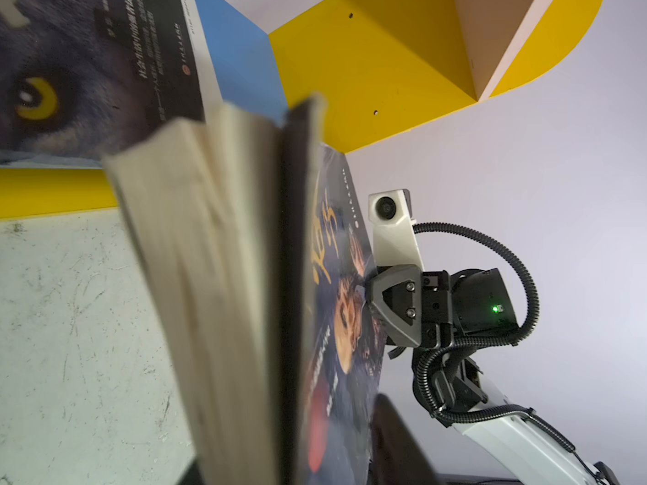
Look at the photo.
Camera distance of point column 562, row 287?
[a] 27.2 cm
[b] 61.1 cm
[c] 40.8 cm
b
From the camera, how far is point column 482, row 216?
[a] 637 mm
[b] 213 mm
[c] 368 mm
a
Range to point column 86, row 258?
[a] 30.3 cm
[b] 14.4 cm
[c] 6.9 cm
a
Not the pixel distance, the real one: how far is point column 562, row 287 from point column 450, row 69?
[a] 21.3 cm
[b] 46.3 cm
b
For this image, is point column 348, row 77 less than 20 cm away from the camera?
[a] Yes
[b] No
b
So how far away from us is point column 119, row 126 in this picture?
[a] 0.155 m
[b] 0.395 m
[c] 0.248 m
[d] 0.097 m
a
